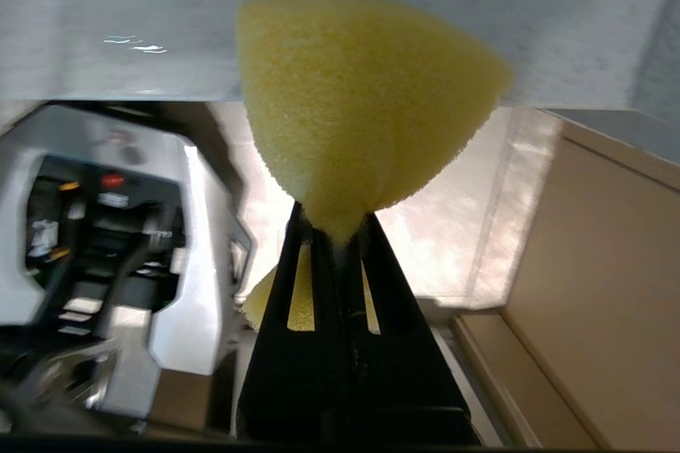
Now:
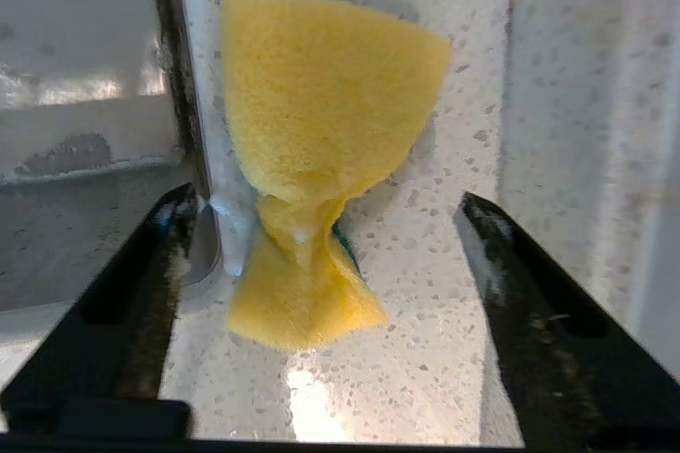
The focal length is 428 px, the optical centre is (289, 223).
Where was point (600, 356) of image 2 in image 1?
on the gripper
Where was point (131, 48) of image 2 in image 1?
out of view
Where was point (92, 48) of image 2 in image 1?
out of view
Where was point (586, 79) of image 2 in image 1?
out of view
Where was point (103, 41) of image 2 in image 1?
out of view
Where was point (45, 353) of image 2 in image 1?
on the gripper
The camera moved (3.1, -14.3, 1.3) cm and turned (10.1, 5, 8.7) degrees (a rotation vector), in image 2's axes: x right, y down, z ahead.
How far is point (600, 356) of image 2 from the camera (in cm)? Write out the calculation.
Match in image 1: it moves with the camera, so can't triangulate
Depth by eye ≈ 6.9 cm
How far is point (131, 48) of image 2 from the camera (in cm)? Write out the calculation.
Match in image 1: out of view, so can't triangulate
Depth by eye ≈ 30.6 cm
